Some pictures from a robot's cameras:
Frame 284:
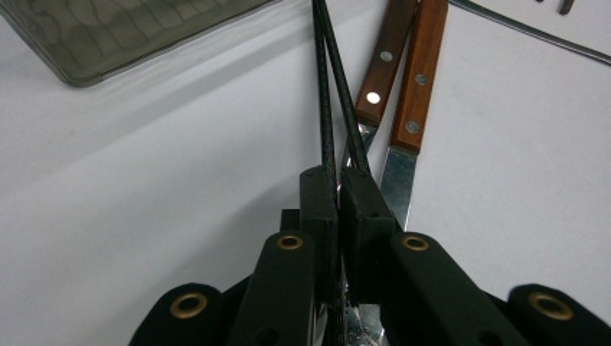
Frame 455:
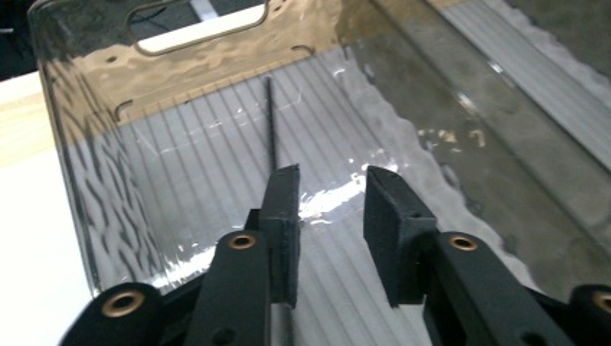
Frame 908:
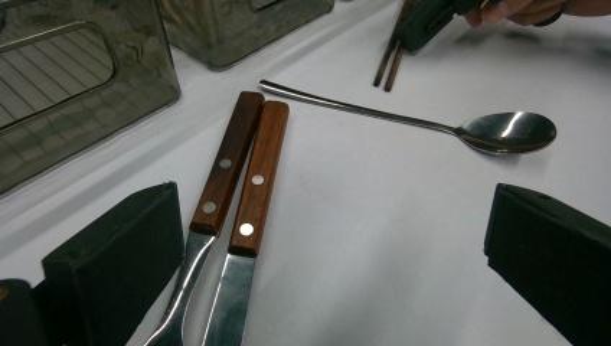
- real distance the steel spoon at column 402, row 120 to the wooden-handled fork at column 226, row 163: 118 mm
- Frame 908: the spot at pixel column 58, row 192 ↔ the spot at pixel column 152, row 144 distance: 50 mm
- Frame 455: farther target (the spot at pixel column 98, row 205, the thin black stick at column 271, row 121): the thin black stick at column 271, row 121
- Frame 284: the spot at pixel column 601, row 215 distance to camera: 138 mm
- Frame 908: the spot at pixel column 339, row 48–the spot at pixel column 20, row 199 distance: 229 mm
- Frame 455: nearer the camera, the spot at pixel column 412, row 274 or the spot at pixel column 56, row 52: the spot at pixel column 412, row 274
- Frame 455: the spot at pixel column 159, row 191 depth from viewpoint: 185 mm
